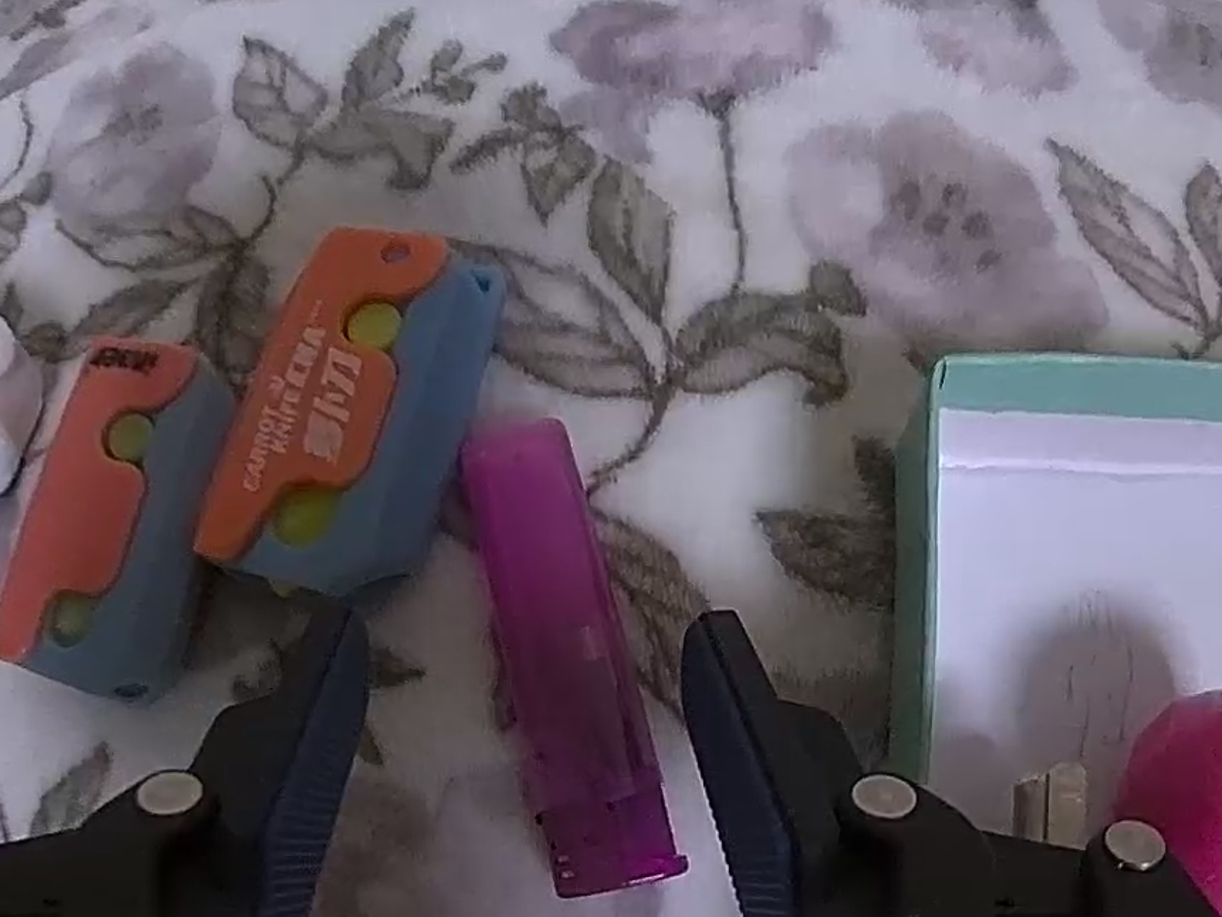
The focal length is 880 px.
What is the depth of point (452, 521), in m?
0.16
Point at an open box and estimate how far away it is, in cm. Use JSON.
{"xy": [1209, 400], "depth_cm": 11.6}
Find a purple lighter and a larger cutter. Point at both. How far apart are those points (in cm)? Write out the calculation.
Purple lighter: at (571, 663), depth ≈ 13.3 cm
Larger cutter: at (341, 405), depth ≈ 14.9 cm
Difference in the image plane ≈ 5.6 cm
Depth difference = 14.9 - 13.3 = 1.6 cm
Distance = sqrt(difference in the image plane^2 + depth difference^2) = sqrt(5.6^2 + 1.6^2) = 5.8 cm
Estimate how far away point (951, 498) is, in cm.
13.8
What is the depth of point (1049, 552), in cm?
13.0
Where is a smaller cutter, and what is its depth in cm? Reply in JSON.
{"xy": [111, 518], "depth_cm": 14.8}
